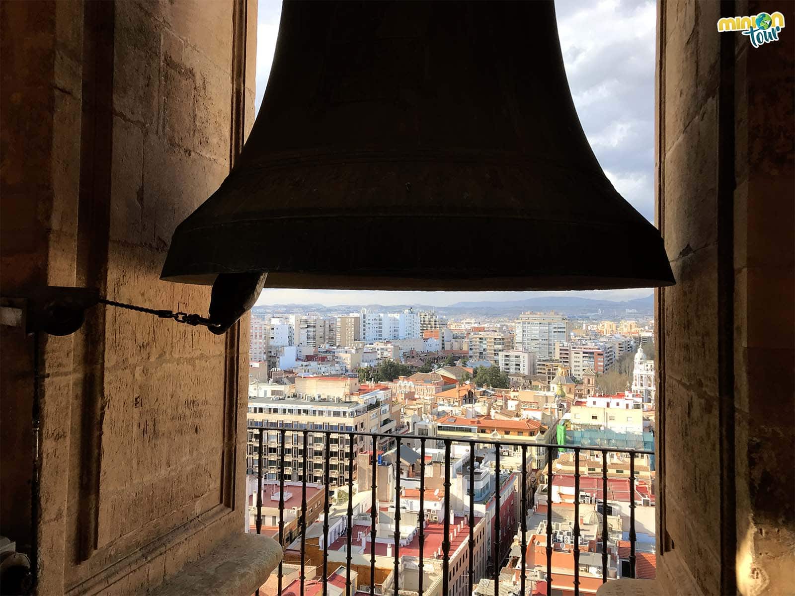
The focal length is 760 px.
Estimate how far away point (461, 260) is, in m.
1.703
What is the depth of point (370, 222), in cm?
175.0
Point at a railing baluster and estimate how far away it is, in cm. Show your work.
Pixel: (549, 520)
Edge pixels: (549, 447), (549, 593)
Size in pixels = 593 - 447 = 146 px
Actual size ≈ 64.1 cm
Depth = focal length * actual size / size in pixels = 760 * 64.1 / 146 = 333.7 cm
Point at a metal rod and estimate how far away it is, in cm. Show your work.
Pixel: (484, 442)
Edge pixels: (315, 432), (654, 451)
Size in pixels = sqrt((654 - 315)^2 + (451 - 432)^2) = 340 px
Actual size ≈ 152.0 cm
Depth = focal length * actual size / size in pixels = 760 * 152.0 / 340 = 339.8 cm
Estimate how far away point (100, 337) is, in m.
2.190
